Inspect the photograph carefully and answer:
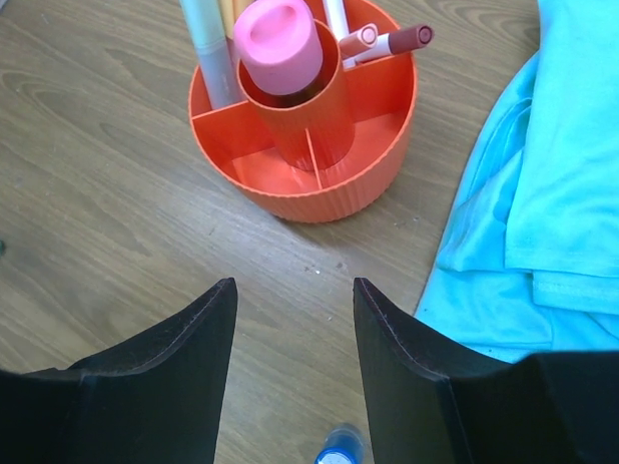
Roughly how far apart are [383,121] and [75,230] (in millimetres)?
300

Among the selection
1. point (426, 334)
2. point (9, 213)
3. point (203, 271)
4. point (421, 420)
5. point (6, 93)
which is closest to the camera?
point (421, 420)

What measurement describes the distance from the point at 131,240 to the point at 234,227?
10.0 centimetres

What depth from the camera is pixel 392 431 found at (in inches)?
3.18

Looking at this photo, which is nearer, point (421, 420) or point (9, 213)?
point (421, 420)

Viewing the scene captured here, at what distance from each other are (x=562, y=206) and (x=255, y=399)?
0.270m

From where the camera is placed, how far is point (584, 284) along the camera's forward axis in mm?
261

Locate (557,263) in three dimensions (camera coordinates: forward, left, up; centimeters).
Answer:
(26.8, -17.0, -2.1)

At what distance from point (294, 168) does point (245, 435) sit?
211 mm

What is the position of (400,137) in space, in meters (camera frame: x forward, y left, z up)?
(0.232, -0.053, 0.055)

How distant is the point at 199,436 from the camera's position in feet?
0.326

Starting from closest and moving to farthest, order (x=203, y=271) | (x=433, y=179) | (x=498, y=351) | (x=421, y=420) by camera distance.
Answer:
(x=421, y=420) < (x=498, y=351) < (x=433, y=179) < (x=203, y=271)

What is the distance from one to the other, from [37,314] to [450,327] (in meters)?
0.362

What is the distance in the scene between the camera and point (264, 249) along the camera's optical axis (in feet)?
1.089

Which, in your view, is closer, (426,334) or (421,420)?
(421,420)

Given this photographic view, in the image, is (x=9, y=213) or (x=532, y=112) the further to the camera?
(x=9, y=213)

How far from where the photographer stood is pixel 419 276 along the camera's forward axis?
30.3cm

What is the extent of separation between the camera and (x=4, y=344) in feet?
1.180

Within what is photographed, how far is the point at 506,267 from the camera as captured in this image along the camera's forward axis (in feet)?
0.905

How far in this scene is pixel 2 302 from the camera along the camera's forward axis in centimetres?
37.0

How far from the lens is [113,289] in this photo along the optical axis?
35.1cm

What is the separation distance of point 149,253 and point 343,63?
231mm

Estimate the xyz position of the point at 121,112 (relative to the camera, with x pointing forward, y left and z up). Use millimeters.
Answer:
(393, 189, 120)
